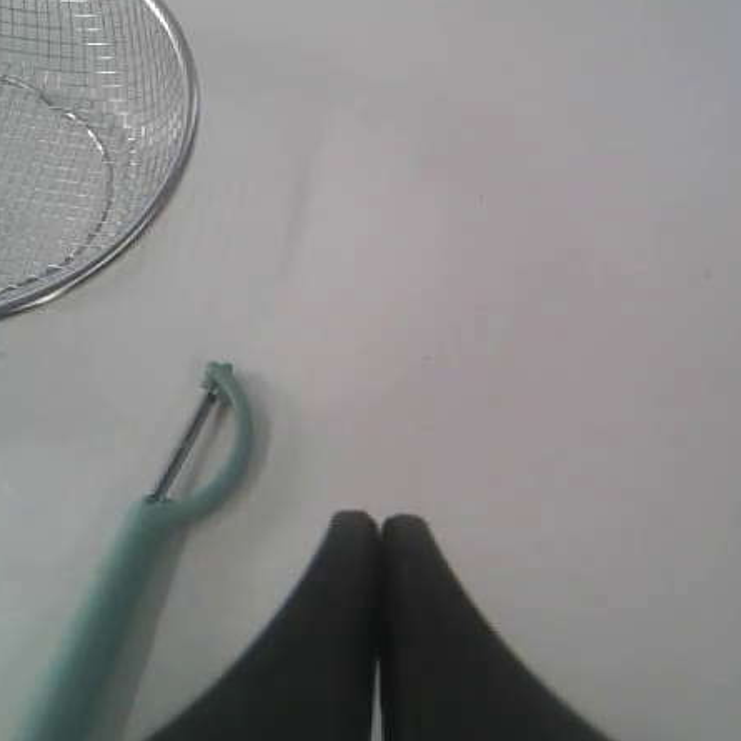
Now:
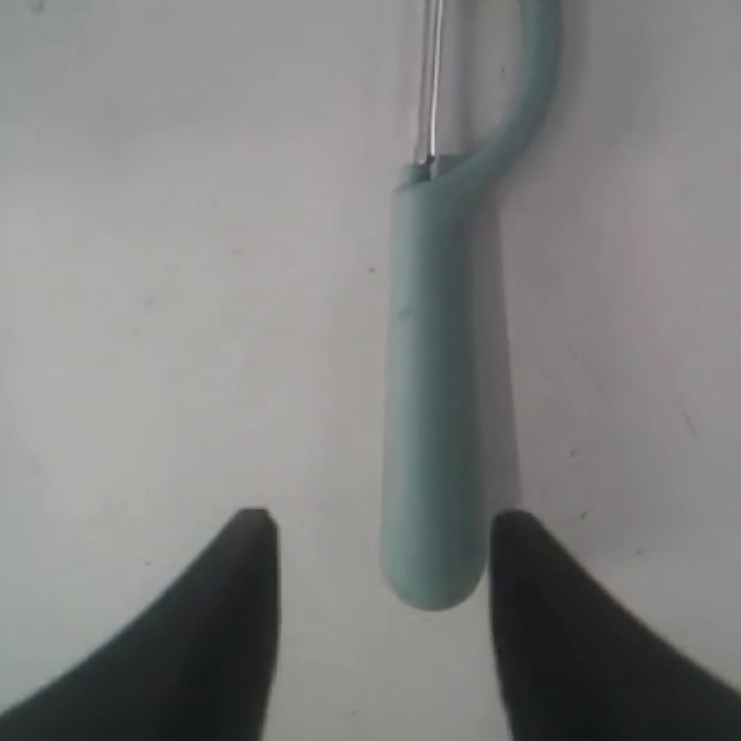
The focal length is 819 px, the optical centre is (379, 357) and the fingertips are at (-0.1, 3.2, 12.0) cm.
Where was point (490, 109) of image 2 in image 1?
[204, 482]
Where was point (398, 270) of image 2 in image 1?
[114, 544]
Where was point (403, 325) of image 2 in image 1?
[101, 573]
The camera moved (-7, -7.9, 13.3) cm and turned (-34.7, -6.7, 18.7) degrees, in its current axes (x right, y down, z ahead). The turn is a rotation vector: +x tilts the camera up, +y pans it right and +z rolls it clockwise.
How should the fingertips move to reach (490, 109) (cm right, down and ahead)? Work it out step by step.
In image 1: (204, 482)
Lens distortion: small
With the camera's turn undone = (204, 482) rotated by (34.7, 6.7, -18.7) degrees = (260, 9)
Parallax in x = 260 - 490 = -230 px
Pixels from centre = 260 - 379 = -119 px
Depth = (focal length × move right - pixels from centre × move ahead) / parallax = (819 × (-7) - (-119) × 13.3) / (-230) = (-5733 - (-1582.7)) / (-230) = -4150.3 / (-230) = 18.0 cm
Right of the camera = (x - centre x) × depth / focal length = (490 - 379) × 18.0 / 819 = 2.4 cm
Down from the camera = (y - centre y) × depth / focal length = (109 - 357) × 18.0 / 819 = -5.5 cm
Offset = (right, down, depth) - fingertips = (2.4, -5.5, 18.0) - (-0.1, 3.2, 12.0) = (2.5, -8.7, 6.0) cm
Between the fingers? no
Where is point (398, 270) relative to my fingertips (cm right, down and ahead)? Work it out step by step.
In image 1: (114, 544)
Lens distortion: small
With the camera's turn undone = (114, 544) rotated by (34.7, 6.7, -18.7) degrees = (203, 102)
Parallax in x = 203 - 398 = -195 px
Pixels from centre = 203 - 379 = -176 px
Depth = (focal length × move right - pixels from centre × move ahead) / parallax = (819 × (-7) - (-176) × 13.3) / (-195) = (-5733 - (-2340.8)) / (-195) = -3392.2 / (-195) = 17.4 cm
Right of the camera = (x - centre x) × depth / focal length = (398 - 379) × 17.4 / 819 = 0.4 cm
Down from the camera = (y - centre y) × depth / focal length = (270 - 357) × 17.4 / 819 = -1.8 cm
Offset = (right, down, depth) - fingertips = (0.4, -1.8, 17.4) - (-0.1, 3.2, 12.0) = (0.5, -5.0, 5.4) cm
Between the fingers? no
